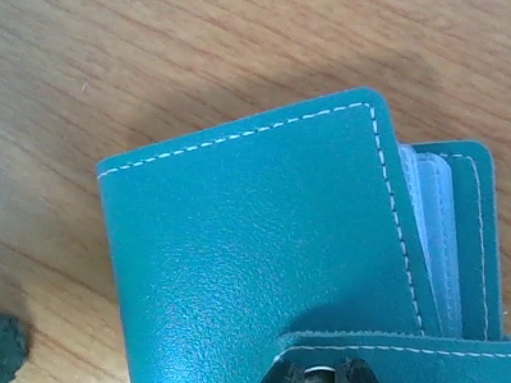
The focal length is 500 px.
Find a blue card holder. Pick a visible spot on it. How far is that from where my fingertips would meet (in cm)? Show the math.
Where the fingertips would meet: pixel (326, 379), depth ~ 9.6 cm
Blue card holder: pixel (263, 234), depth ~ 9.8 cm
Ahead = object depth - fingertip depth = 9.8 - 9.6 = 0.2 cm
Right of the fingertips ~ -1.2 cm
Down from the fingertips ~ -2.8 cm
Total distance = sqrt(ahead**2 + right**2 + down**2) = sqrt(0.2**2 + (-1.2)**2 + (-2.8)**2) = 3.1 cm
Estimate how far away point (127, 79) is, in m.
0.122
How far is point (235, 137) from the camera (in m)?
0.097
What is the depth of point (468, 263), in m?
0.099
